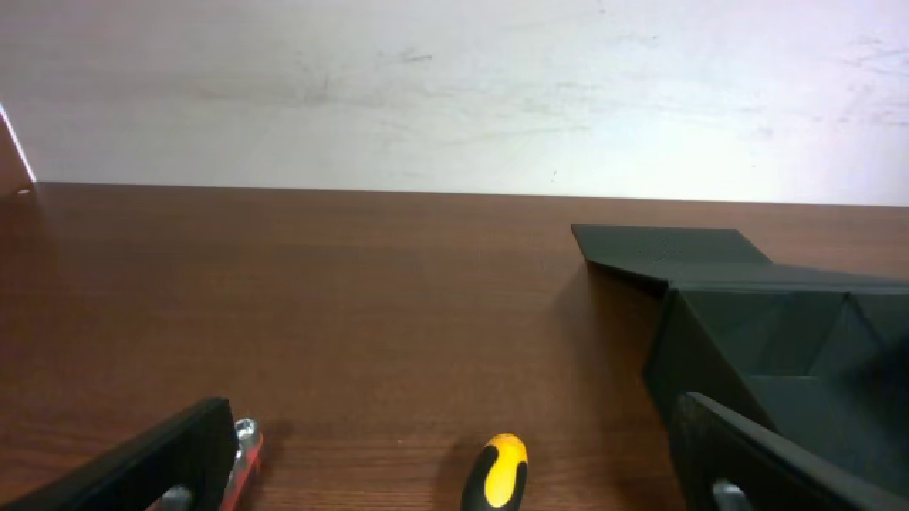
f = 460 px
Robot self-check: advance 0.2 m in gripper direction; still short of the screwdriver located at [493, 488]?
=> no
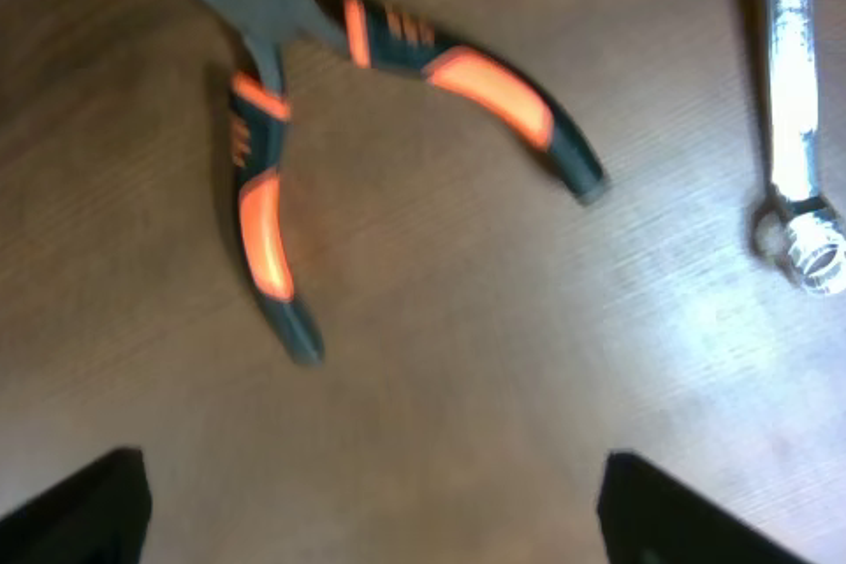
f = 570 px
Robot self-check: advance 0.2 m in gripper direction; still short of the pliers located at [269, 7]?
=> no
